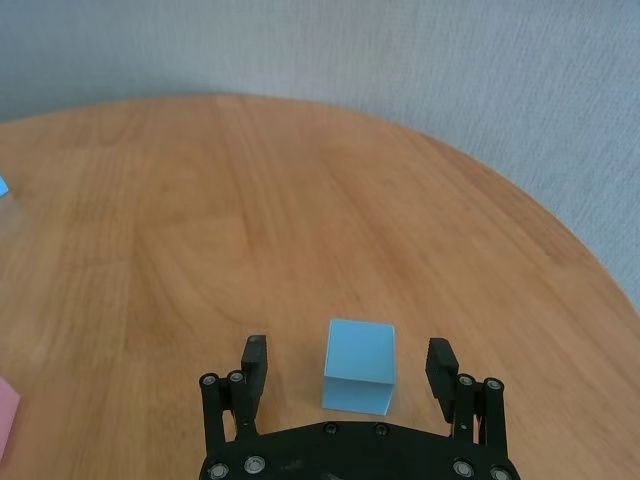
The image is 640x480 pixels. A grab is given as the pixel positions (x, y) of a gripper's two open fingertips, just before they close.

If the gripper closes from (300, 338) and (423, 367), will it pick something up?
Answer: Yes

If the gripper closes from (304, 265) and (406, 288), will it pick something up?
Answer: No

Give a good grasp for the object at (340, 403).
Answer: [[301, 369], [412, 384]]

